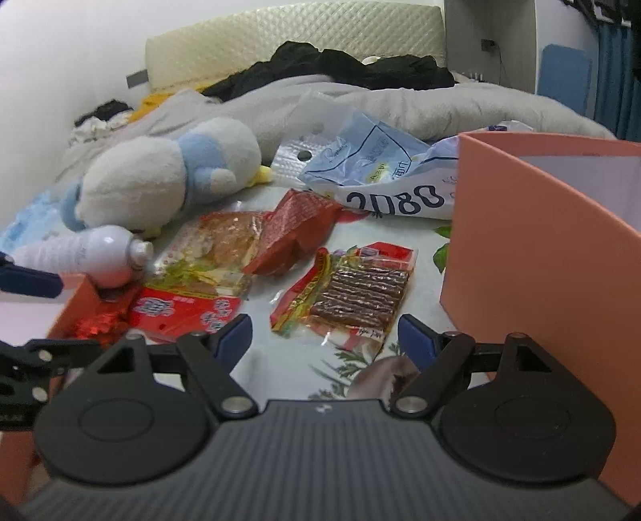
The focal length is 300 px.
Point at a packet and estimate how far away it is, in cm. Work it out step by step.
Pixel: (350, 295)
Endpoints: (299, 280), (400, 304)
Size in the image = sqrt((400 - 299)^2 + (304 - 280)^2) = 104 px
Physical size ≈ 8.1 cm
Distance = focal length * physical size / size in the image = 300 * 8.1 / 104 = 23.4 cm
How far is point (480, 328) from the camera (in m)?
0.151
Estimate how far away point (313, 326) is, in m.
0.201
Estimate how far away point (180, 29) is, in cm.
125.1
